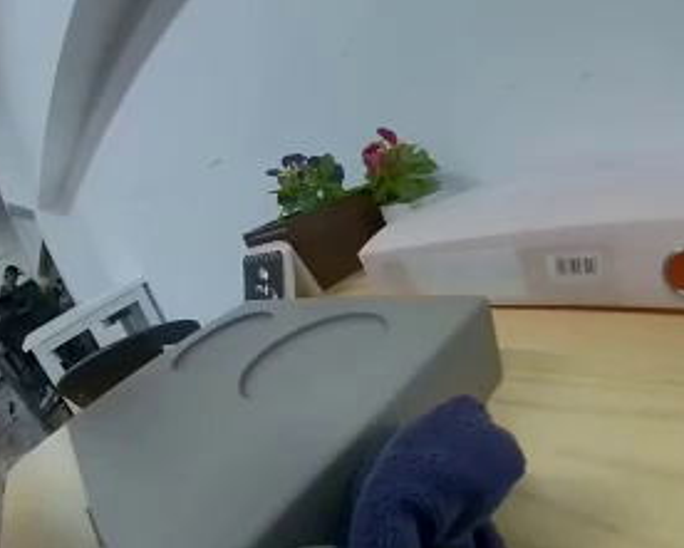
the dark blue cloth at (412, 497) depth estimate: 3in.
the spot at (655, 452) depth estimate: 4in.
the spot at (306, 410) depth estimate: 5in.
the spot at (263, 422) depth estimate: 5in.
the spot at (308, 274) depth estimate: 17in.
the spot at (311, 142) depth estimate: 26in.
